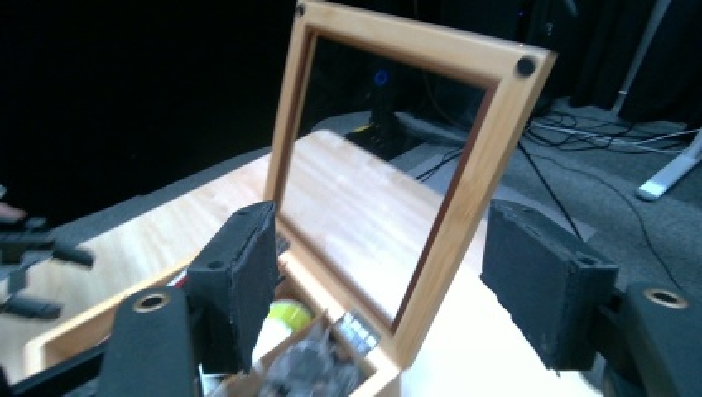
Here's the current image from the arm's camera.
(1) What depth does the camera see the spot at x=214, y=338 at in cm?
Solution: 7.0 cm
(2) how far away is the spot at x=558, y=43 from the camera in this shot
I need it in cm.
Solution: 156.7 cm
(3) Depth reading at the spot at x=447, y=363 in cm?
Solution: 34.0 cm
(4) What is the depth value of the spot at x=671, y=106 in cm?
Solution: 167.0 cm
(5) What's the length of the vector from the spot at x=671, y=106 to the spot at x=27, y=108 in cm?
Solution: 252.2 cm
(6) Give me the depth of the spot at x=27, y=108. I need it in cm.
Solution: 103.6 cm
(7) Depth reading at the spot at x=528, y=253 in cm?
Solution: 7.9 cm
